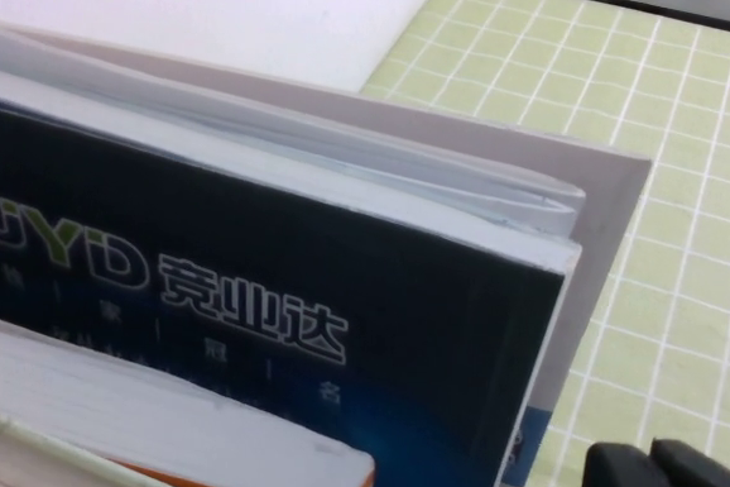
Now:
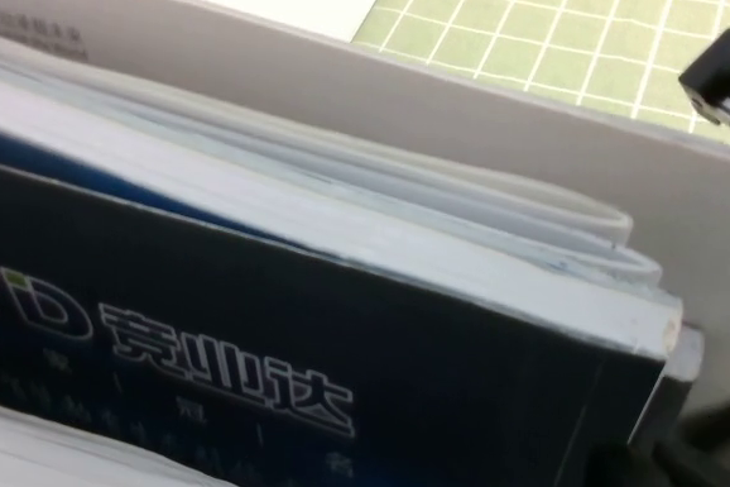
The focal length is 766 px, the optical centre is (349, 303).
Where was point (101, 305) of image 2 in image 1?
[161, 255]
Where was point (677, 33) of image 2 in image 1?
[636, 124]
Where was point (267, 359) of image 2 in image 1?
[285, 297]
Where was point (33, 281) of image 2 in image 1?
[109, 237]
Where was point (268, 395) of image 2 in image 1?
[281, 330]
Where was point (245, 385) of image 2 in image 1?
[265, 322]
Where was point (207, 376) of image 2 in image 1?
[235, 315]
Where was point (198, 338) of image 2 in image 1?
[234, 281]
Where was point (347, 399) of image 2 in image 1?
[344, 328]
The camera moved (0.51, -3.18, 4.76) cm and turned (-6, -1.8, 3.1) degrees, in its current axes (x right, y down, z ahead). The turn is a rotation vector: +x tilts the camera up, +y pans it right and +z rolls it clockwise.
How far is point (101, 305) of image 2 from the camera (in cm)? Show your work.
In image 1: (161, 255)
Lens distortion: small
Without the rotation = (161, 255) rotated by (6, 1.8, -3.1) degrees = (180, 184)
Shift in y = 184 − 305 = -121 px
Pixels from centre = 184 − 303 = -119 px
Depth = (focal length × move down − pixels from centre × move ahead) / shift = (766 × (-3.18) − (-119) × 4.76) / (-121) = (-2435.88 − (-566.44)) / (-121) = -1869.44 / (-121) = 15.4 cm
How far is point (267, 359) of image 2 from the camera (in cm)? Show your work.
In image 1: (285, 297)
Lens distortion: small
Without the rotation = (285, 297) rotated by (6, 1.8, -3.1) degrees = (306, 219)
Shift in y = 219 − 359 = -140 px
Pixels from centre = 219 − 303 = -84 px
Depth = (focal length × move down − pixels from centre × move ahead) / shift = (766 × (-3.18) − (-84) × 4.76) / (-140) = (-2435.88 − (-399.84)) / (-140) = -2036.04 / (-140) = 14.5 cm
